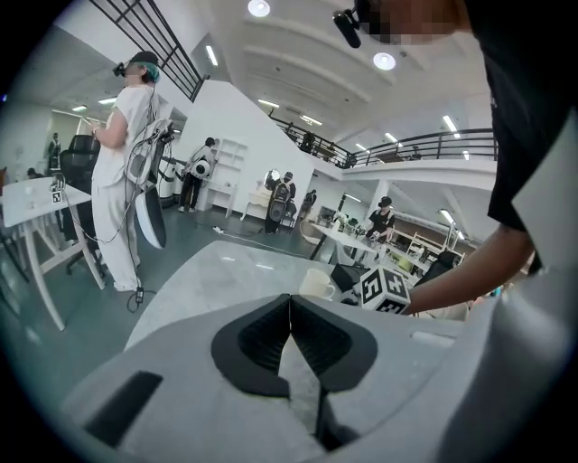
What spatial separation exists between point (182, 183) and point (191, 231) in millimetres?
1438

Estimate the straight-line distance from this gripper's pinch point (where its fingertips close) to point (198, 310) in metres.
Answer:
0.318

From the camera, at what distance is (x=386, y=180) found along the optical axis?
320.1 centimetres

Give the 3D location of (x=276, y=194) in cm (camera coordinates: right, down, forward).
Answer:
(-26.8, -70.3, 285.0)

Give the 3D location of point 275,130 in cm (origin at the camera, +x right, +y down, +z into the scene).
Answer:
(-36.9, -266.4, 327.2)

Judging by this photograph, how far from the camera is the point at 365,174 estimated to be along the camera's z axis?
412.4cm

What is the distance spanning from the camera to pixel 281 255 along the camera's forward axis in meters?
0.708

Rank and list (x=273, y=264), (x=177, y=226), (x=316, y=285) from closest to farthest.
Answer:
(x=316, y=285)
(x=273, y=264)
(x=177, y=226)

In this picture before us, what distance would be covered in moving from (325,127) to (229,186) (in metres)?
6.502

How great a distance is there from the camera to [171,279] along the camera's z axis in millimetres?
309

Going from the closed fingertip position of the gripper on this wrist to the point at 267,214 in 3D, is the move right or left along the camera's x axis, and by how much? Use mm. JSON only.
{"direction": "left", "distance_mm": 500}

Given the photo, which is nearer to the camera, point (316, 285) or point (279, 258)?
point (316, 285)

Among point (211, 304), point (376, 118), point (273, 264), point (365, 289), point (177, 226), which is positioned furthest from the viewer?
point (376, 118)

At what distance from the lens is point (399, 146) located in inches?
126.49

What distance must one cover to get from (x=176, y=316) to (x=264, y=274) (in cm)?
32.8

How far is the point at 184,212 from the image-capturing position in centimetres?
260.7

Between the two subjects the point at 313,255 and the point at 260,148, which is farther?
the point at 260,148

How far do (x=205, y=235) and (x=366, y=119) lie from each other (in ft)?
24.131

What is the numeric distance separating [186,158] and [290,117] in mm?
5677

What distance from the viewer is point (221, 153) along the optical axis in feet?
10.263

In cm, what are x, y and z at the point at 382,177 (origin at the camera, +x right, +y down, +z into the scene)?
(267.2, -144.3, 335.4)

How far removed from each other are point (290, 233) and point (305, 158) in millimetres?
2224

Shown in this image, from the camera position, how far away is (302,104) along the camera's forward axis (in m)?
5.342

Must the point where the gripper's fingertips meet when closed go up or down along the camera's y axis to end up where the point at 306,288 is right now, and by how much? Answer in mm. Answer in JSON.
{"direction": "down", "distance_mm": 151}

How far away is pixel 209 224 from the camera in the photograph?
2554mm

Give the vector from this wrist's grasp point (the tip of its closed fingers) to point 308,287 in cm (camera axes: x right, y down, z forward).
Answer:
(5.6, 14.6, 32.5)

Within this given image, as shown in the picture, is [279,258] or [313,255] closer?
[279,258]
